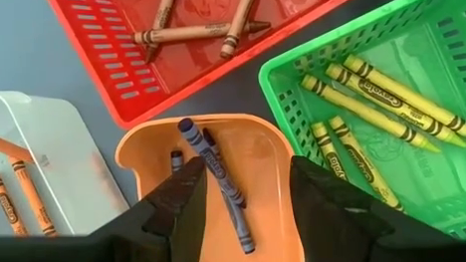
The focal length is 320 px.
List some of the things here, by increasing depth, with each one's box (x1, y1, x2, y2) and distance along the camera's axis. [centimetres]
- blue crayon: [178, 118, 246, 208]; 16.9 cm
- yellow crayon: [302, 75, 440, 152]; 19.2 cm
- yellow crayon: [330, 117, 404, 212]; 20.0 cm
- yellow crayon: [311, 123, 349, 181]; 20.4 cm
- brown crayon: [133, 21, 271, 44]; 20.8 cm
- blue crayon: [202, 129, 256, 254]; 22.3 cm
- brown crayon: [9, 157, 57, 236]; 26.7 cm

